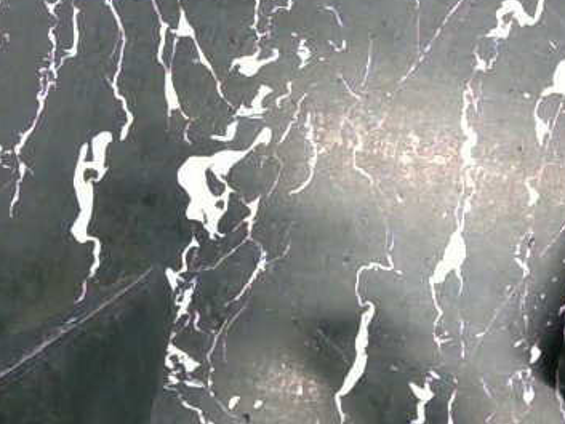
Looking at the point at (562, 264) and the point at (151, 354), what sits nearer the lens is the point at (151, 354).
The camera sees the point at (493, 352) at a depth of 13.6 inches.
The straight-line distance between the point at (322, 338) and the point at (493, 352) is 3.5 inches.
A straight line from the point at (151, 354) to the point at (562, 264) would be 10.4 inches long.
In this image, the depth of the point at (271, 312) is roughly 13.5 inches.
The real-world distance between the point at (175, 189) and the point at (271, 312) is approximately 3.0 inches.
